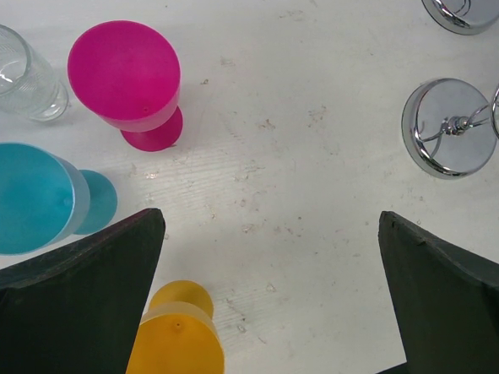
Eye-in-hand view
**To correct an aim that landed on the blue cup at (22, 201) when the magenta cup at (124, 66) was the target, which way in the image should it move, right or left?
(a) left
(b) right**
b

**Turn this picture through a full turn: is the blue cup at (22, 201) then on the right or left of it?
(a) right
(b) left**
b

